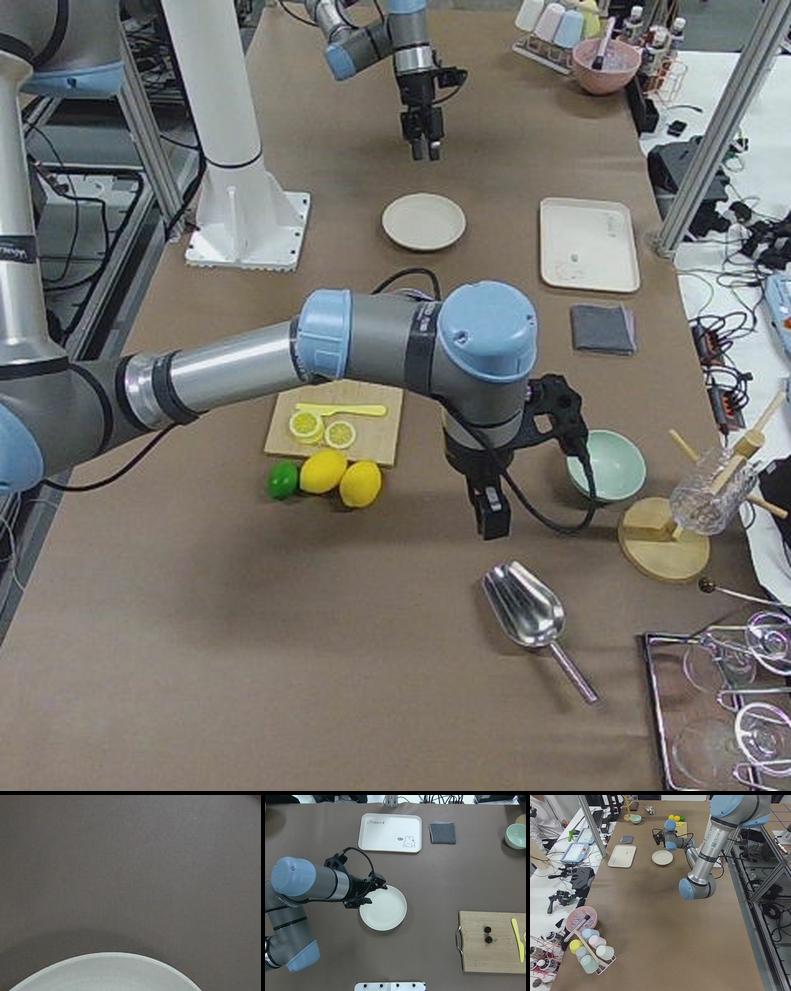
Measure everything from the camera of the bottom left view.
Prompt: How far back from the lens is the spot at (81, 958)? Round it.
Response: 30 centimeters

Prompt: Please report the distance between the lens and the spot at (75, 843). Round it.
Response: 31 centimeters

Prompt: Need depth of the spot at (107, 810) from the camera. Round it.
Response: 32 centimeters

